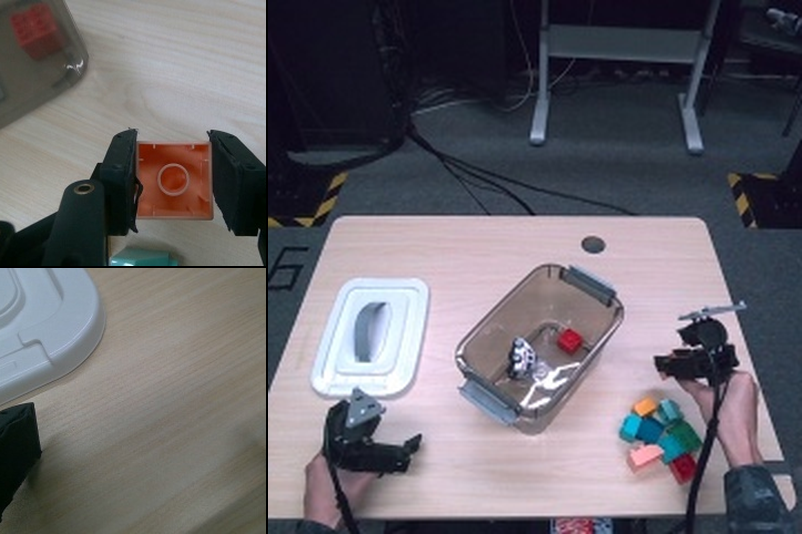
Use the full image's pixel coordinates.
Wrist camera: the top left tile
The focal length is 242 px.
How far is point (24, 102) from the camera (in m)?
0.193
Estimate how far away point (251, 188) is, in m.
0.072
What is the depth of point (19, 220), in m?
0.167
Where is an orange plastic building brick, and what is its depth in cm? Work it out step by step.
Location: (173, 186)
Edge pixels: (174, 143), (174, 217)
Apparent size = 217 − 143 = 74 px
Physical size ≈ 2.8 cm
Depth = focal length × physical size / apparent size = 242 × 2.8 / 74 = 9.2 cm
